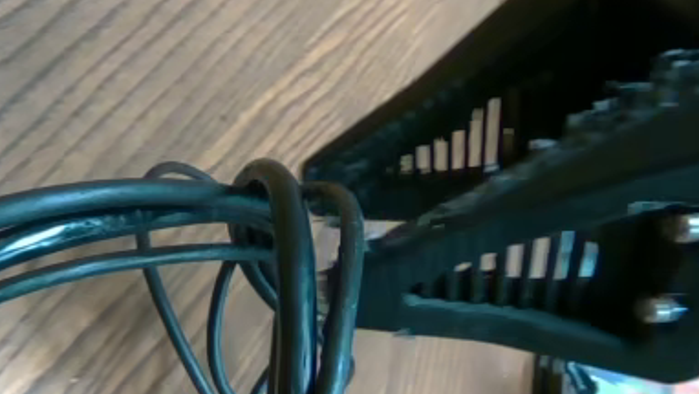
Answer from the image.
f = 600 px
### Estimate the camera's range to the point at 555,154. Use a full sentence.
The distance between the lens and the point at 555,154 is 10.4 centimetres.

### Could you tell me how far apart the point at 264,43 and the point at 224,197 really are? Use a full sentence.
The distance separating the point at 264,43 and the point at 224,197 is roughly 23.3 centimetres.

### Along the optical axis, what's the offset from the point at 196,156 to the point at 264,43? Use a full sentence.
Compared with the point at 196,156, the point at 264,43 is farther from the lens by 6.7 centimetres.

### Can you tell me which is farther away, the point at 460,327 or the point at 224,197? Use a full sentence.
Of the pair the point at 460,327 and the point at 224,197, the one farther out is the point at 460,327.

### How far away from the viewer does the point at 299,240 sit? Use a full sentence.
The point at 299,240 lies at roughly 8.3 centimetres from the camera.

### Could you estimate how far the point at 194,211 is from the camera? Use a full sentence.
Along the camera's viewing axis, the point at 194,211 is 9.5 centimetres out.

